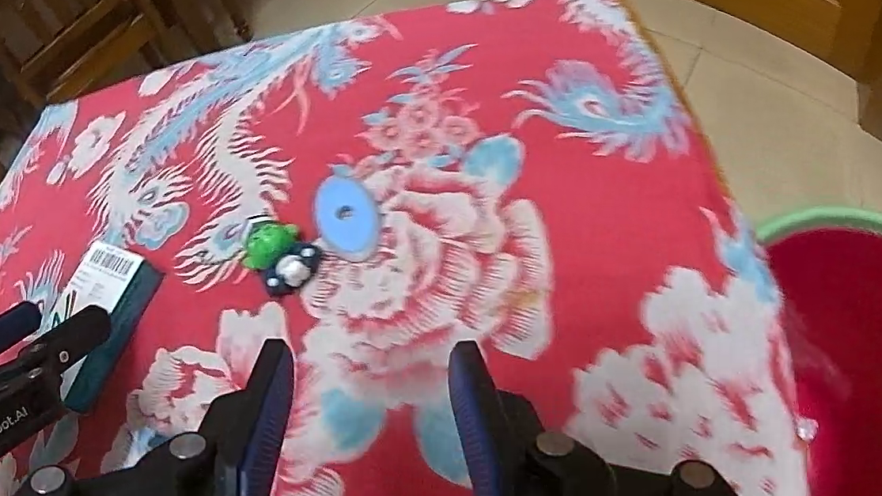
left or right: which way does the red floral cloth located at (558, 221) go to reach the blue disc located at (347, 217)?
left
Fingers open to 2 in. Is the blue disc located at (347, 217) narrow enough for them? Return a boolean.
true
